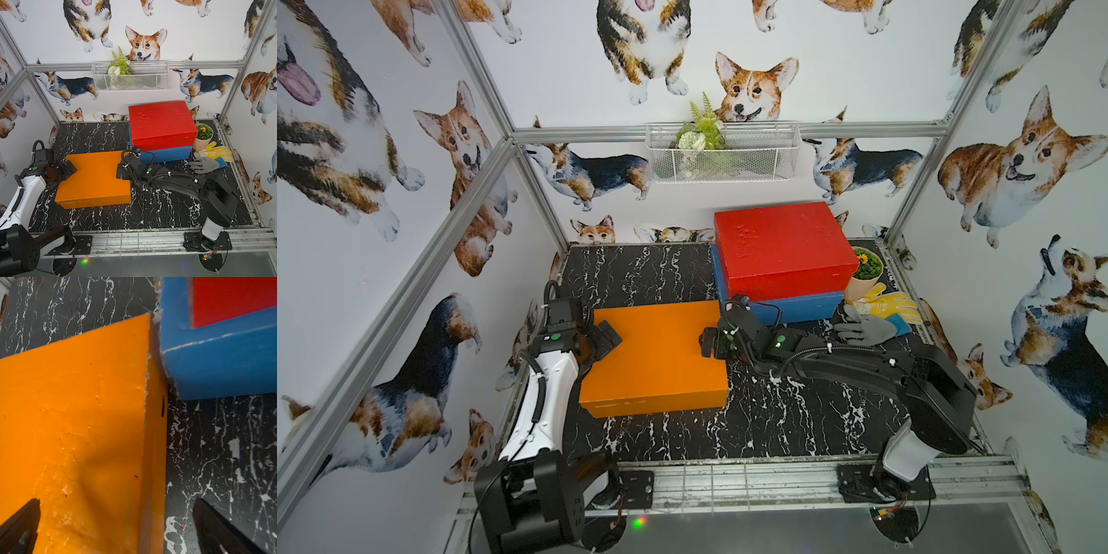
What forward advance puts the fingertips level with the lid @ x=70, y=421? approximately 0.052m
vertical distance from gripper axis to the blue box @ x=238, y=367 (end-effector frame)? up: 0.067m
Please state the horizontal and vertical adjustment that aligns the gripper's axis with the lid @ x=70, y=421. left: 0.041m / up: 0.027m
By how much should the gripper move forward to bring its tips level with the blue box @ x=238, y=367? approximately 0.059m
